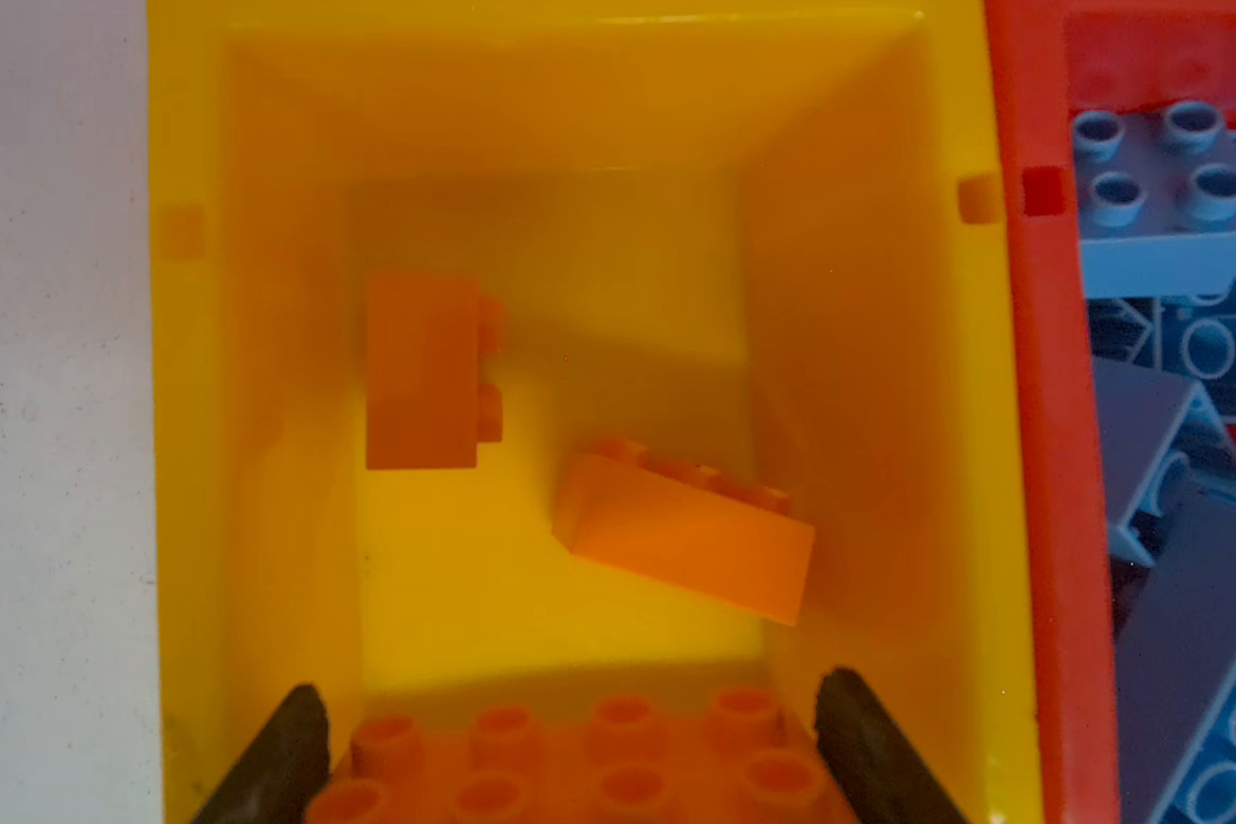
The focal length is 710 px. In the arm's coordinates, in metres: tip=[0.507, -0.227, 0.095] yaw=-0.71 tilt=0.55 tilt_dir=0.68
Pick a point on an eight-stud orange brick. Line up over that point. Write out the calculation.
Eight-stud orange brick: pixel (574, 815)
Going straight down, the gripper lands at: (535, 741)
Error right in the image ≈ 0.003 m
Error up in the image ≈ 0.000 m
Image right, in the arm's axes = (cos(yaw), sin(yaw)) = (cos(-0.71), sin(-0.71)) = (0.758, -0.652)
Image up, in the arm's axes = (-sin(yaw), cos(yaw)) = (0.652, 0.758)
Move = error right × image right + error up × image up = 0.003 × (0.758, -0.652) + 0.000 × (0.652, 0.758) = (0.002, -0.002) m
Target = tip + move = (0.507, -0.227) + (0.002, -0.002) = (0.509, -0.229) m
Distance to move = √(0.002² + (-0.002)²) = 0.003 m
Lined up before the move (within 0.02 m)? 0.003 < 0.02, so yes
